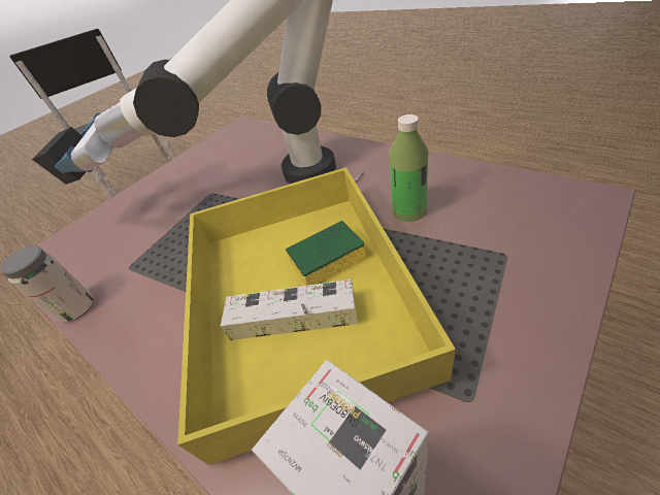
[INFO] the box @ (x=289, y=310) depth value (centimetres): 49
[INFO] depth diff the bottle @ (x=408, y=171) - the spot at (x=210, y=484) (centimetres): 17
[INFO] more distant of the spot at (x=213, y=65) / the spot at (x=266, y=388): spot at (x=213, y=65)
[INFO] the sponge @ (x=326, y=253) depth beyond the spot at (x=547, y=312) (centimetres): 9
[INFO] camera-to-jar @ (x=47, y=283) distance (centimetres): 55
